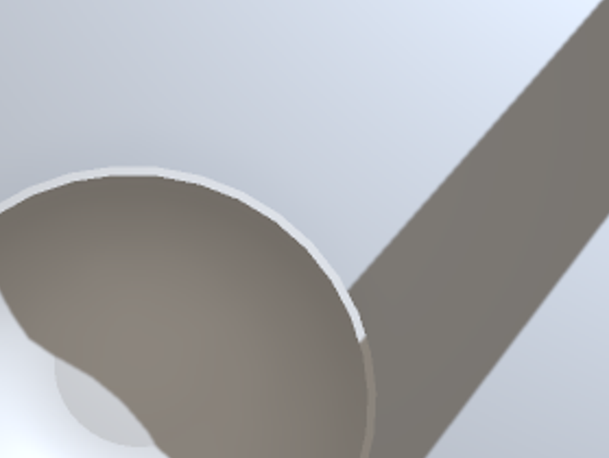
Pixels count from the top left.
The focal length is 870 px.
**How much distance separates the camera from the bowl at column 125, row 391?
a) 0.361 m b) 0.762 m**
a

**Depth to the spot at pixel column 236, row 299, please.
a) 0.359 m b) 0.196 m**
a

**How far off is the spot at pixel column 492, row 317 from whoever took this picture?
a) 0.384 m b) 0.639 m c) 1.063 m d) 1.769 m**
a

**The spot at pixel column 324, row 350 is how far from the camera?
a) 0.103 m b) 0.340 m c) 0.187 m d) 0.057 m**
b

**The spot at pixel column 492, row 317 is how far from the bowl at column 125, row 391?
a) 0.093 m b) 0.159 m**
b

